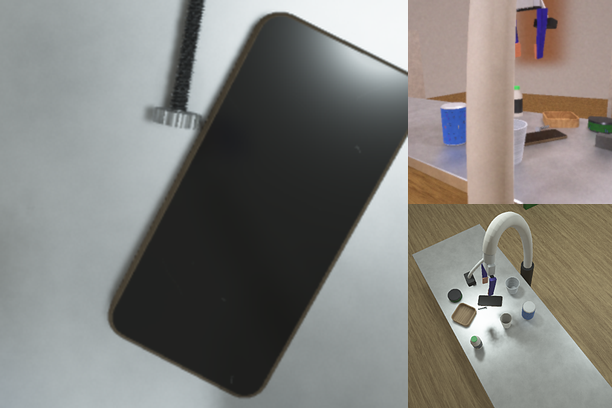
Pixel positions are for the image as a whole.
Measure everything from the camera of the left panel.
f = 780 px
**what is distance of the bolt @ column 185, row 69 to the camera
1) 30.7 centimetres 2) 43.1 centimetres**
1)

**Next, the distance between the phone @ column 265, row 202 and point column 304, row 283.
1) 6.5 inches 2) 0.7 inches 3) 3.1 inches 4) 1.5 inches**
4)

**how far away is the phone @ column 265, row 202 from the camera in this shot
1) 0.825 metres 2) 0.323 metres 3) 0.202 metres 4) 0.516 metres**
2)

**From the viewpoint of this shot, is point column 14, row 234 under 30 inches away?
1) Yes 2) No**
1)

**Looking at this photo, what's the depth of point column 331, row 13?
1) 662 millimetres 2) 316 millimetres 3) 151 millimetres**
2)

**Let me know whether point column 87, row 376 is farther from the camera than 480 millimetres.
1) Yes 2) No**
2)

